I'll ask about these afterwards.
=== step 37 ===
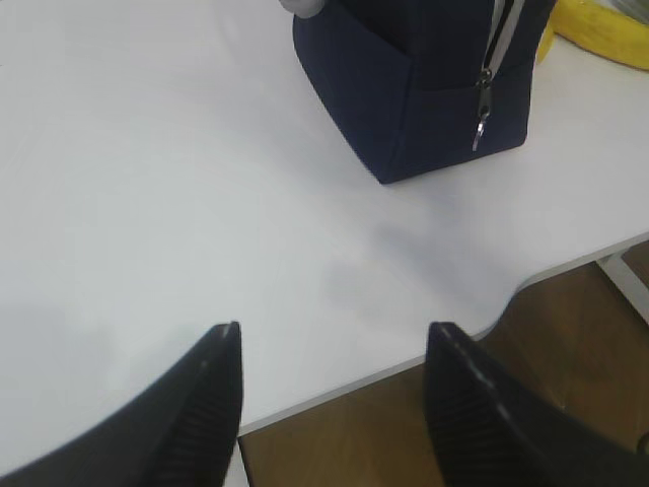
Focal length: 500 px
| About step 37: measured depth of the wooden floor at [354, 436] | 105.7 centimeters |
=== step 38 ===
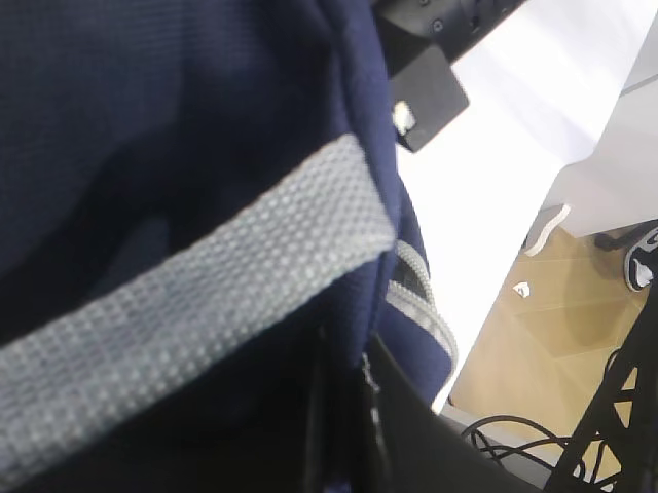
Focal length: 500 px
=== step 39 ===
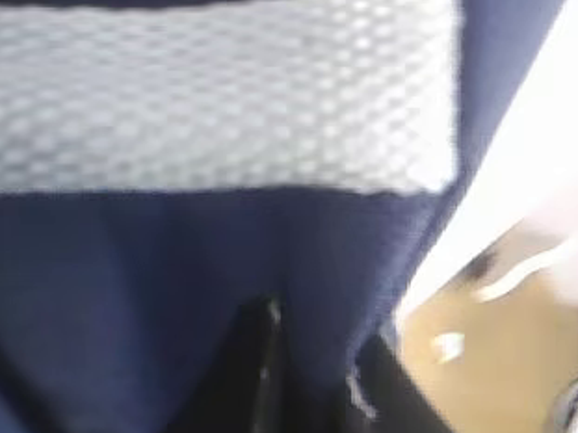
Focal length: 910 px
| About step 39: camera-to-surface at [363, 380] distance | 9.6 centimeters |
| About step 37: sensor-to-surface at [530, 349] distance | 122.1 centimeters |
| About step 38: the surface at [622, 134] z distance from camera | 119.5 centimeters |
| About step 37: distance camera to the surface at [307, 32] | 44.7 centimeters |
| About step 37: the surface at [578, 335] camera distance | 124.2 centimeters |
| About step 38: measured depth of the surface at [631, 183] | 132.0 centimeters |
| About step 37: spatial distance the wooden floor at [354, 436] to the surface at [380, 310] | 80.0 centimeters |
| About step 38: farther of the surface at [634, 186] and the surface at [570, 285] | the surface at [570, 285] |
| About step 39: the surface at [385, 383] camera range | 9.6 centimeters |
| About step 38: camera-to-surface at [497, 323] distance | 145.1 centimeters |
